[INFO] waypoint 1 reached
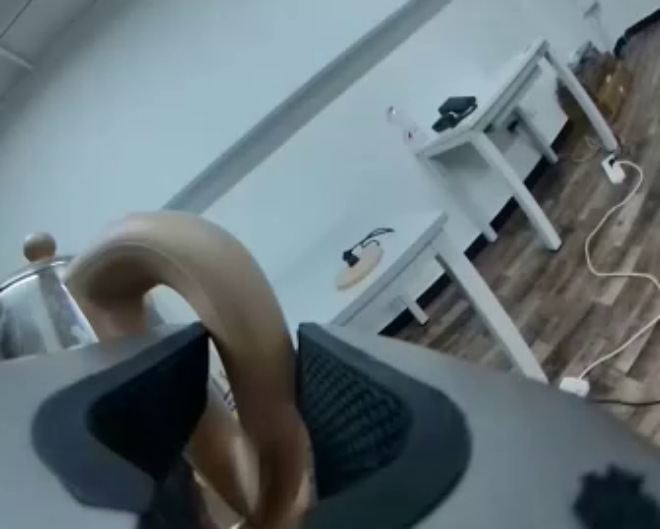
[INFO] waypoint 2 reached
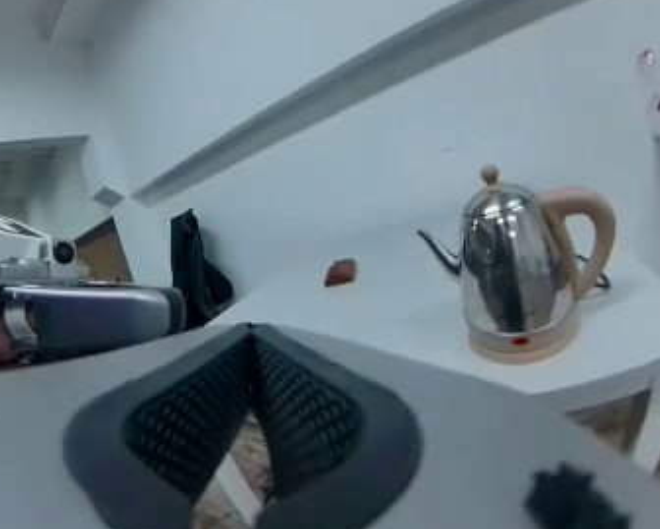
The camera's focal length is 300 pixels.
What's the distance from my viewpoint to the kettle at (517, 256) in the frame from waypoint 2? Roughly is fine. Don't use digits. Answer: Thirty-three centimetres
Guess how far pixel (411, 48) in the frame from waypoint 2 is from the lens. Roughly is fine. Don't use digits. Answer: One hundred four centimetres
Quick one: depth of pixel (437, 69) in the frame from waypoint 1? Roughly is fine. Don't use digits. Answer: One hundred sixty-seven centimetres
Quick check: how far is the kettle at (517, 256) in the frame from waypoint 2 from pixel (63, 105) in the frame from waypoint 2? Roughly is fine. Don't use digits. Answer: Two hundred seventy-eight centimetres
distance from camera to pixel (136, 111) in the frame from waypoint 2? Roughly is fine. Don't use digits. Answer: One hundred sixty centimetres
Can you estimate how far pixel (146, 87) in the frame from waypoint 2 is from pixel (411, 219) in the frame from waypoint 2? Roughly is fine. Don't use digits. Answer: One hundred eighty-six centimetres
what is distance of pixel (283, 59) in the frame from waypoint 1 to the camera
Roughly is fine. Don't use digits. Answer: One hundred thirty-nine centimetres
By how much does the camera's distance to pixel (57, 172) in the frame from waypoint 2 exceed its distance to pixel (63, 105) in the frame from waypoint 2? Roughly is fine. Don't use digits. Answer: One hundred sixteen centimetres
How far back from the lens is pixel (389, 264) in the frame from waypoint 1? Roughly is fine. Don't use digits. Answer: Seventy-one centimetres
